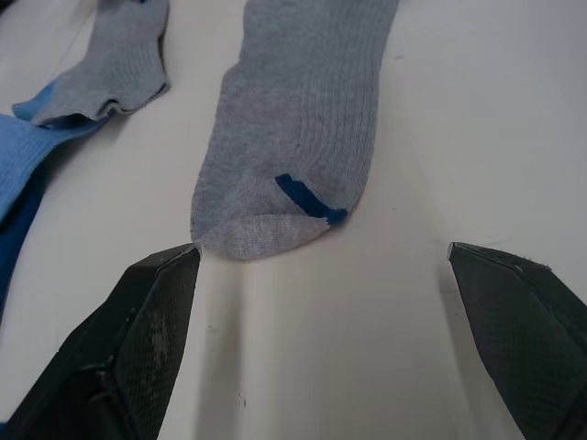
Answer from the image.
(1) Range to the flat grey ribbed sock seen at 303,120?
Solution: 16.2 cm
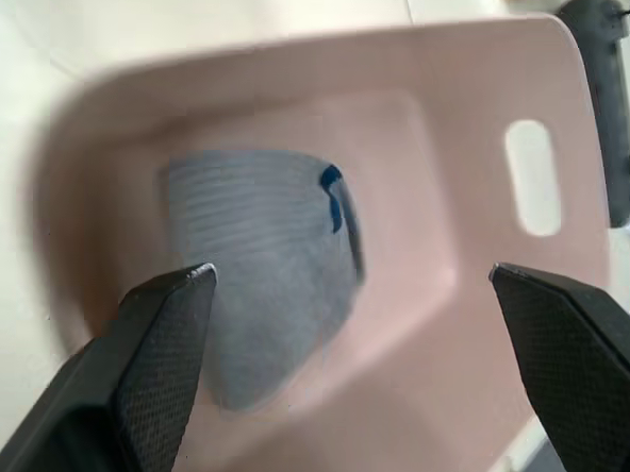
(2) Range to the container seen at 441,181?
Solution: 26.7 cm
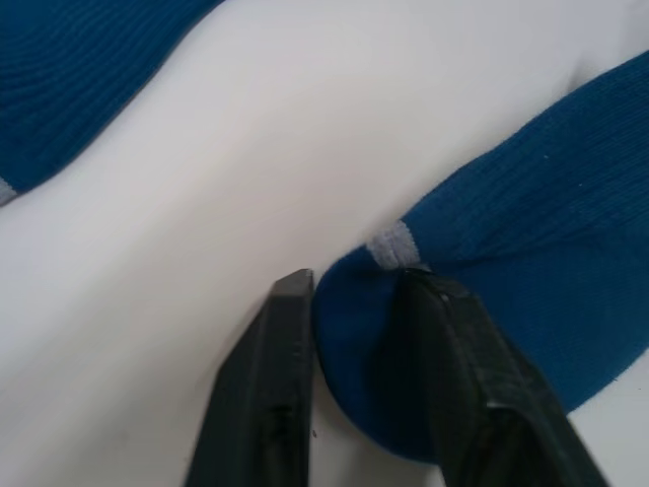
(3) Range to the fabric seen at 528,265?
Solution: 9.8 cm
